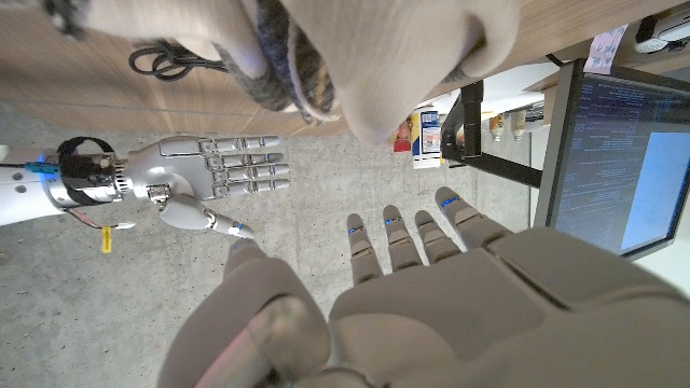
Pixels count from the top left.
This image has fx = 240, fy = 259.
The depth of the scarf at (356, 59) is 7.2cm.
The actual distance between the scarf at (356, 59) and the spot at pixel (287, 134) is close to 80.2cm.
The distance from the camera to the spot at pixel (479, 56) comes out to 10.1cm.
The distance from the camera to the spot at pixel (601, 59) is 36.4cm.
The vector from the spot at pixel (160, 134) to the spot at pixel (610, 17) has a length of 92.6cm.
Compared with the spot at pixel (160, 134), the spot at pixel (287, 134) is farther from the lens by 14.9cm.
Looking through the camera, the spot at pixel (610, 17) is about 28.2cm away.
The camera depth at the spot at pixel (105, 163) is 29.6cm.
